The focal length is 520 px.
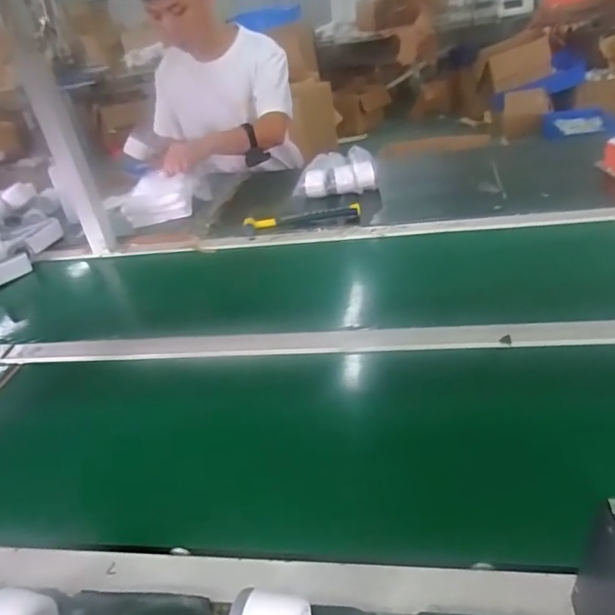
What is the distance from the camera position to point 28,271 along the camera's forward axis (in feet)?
3.650

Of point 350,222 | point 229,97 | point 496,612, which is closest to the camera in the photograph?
point 496,612

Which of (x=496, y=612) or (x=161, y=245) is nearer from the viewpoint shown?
(x=496, y=612)

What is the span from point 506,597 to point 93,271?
1.028m

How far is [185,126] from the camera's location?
159.4 centimetres

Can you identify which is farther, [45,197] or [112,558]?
[45,197]

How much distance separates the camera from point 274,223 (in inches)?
42.59

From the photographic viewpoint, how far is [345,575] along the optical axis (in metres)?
0.464

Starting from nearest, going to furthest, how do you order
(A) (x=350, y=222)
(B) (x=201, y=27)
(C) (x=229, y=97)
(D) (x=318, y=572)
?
(D) (x=318, y=572), (A) (x=350, y=222), (B) (x=201, y=27), (C) (x=229, y=97)

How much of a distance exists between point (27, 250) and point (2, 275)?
7.4 cm

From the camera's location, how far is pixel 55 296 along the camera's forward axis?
1.171 metres

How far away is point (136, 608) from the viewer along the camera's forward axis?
0.461 metres

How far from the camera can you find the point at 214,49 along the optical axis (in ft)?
4.653

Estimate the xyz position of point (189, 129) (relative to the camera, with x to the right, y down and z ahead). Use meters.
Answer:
(-0.361, -0.546, 1.594)

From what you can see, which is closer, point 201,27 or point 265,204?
point 201,27

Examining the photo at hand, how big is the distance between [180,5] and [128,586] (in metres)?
1.297

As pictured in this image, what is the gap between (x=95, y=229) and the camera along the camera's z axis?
1079 millimetres

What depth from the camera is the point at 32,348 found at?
84.8cm

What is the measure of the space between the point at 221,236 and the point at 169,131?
70.1cm

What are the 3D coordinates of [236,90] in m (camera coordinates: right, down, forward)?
(-0.201, -0.615, 1.474)

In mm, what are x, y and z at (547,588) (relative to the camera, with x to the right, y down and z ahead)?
(195, 229, 424)

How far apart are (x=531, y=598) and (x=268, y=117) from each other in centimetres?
131.9
